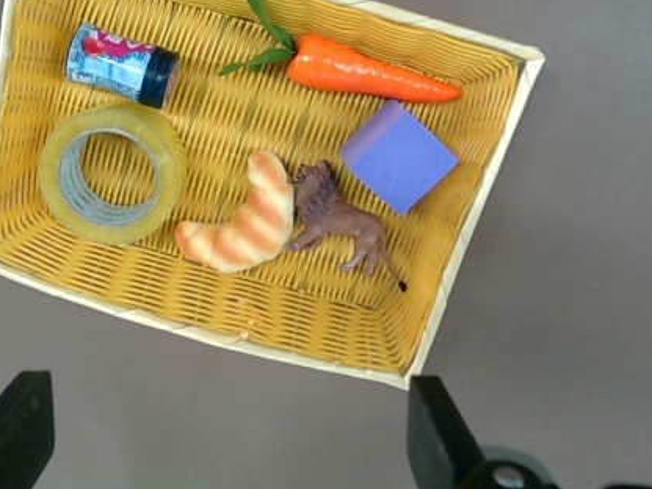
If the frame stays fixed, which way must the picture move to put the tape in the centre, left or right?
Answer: right
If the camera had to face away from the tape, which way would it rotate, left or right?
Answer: right
